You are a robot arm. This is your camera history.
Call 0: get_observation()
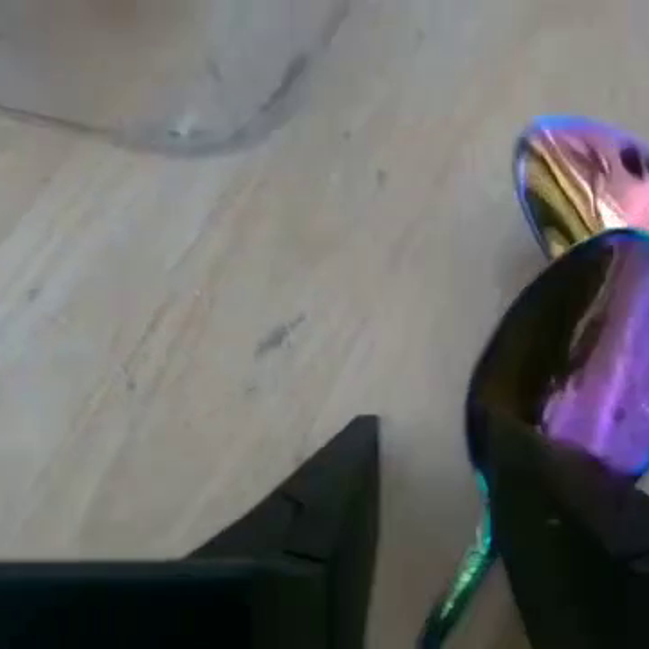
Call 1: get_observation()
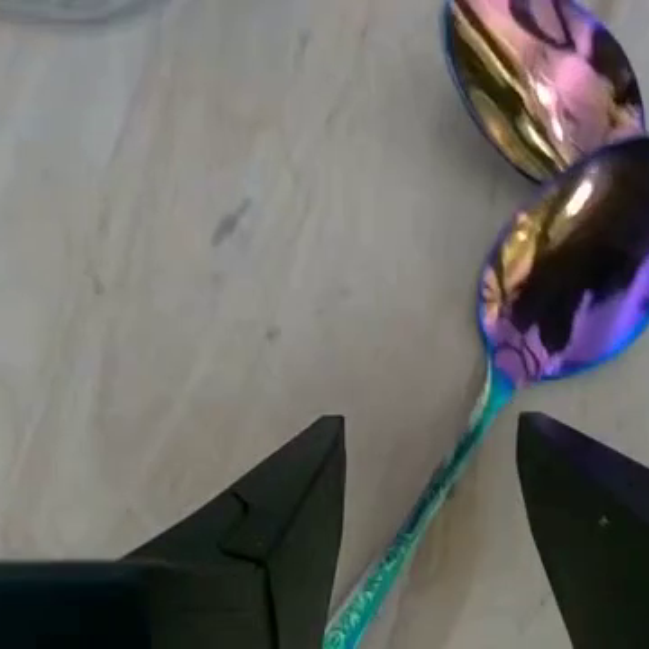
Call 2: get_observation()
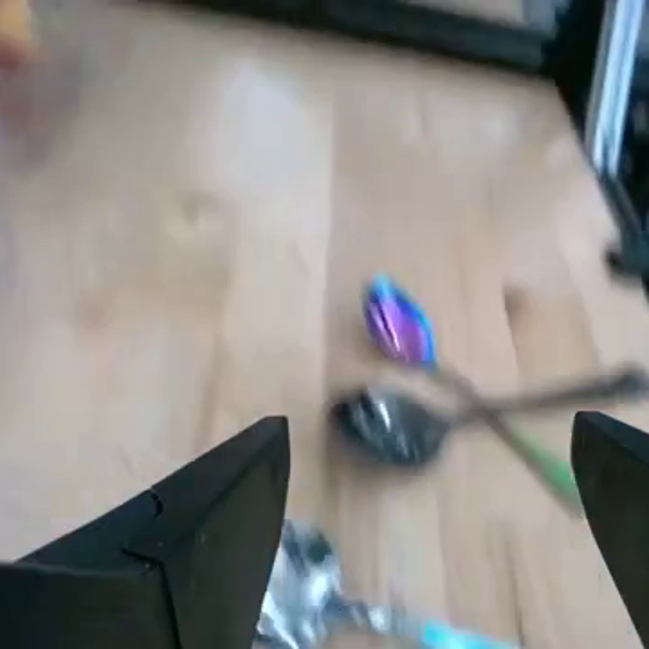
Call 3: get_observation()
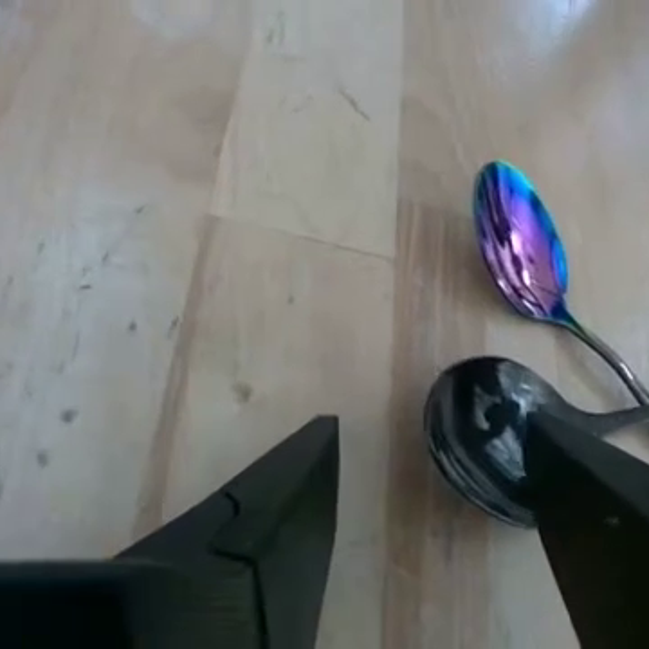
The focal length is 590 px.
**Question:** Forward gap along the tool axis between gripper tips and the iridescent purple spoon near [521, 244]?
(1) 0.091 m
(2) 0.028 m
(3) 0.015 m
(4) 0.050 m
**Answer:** (4) 0.050 m

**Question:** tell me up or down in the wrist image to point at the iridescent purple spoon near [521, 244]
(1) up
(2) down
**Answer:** (1) up

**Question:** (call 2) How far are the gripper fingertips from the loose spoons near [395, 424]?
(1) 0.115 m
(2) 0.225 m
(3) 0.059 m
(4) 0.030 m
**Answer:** (1) 0.115 m

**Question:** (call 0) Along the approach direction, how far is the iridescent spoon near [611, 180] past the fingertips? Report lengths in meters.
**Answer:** 0.013 m

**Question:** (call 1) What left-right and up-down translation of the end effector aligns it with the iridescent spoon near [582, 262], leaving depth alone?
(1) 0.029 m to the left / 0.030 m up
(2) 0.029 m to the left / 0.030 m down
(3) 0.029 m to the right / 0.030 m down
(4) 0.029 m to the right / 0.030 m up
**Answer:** (4) 0.029 m to the right / 0.030 m up

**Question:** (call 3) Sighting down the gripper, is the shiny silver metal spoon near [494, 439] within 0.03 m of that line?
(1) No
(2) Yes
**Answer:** (2) Yes

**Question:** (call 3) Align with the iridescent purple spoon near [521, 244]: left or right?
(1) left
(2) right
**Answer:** (2) right

